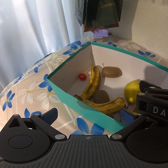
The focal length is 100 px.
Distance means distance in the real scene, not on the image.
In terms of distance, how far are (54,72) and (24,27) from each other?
0.35 metres

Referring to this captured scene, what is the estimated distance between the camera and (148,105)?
74mm

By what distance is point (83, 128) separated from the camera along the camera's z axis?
0.812ft

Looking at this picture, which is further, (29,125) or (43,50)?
(43,50)

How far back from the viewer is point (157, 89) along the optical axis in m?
0.08

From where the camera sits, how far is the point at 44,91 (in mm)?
352

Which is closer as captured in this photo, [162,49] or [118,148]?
[118,148]

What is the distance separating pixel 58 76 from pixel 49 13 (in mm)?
376

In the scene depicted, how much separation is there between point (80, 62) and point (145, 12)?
42.2 centimetres

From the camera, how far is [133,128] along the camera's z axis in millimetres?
66

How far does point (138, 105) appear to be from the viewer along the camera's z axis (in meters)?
0.09

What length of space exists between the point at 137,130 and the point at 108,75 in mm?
272

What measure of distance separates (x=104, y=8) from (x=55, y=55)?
0.33m

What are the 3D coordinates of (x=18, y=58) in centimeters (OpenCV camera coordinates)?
(-36.3, -14.0, 43.2)

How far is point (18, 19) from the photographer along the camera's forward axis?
11.97 inches

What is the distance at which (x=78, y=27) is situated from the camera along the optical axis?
0.55m

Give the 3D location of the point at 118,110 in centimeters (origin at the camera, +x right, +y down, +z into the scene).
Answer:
(8.0, 6.2, 20.7)

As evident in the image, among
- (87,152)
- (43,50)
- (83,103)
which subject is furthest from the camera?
(43,50)

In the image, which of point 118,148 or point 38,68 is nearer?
point 118,148

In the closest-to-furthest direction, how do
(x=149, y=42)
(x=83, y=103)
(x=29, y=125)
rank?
(x=29, y=125) < (x=83, y=103) < (x=149, y=42)

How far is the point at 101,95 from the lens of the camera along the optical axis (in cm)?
26.7

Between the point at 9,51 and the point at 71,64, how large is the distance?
14.49 inches

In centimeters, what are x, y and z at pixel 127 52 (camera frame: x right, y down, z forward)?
(13.4, -9.8, 26.5)
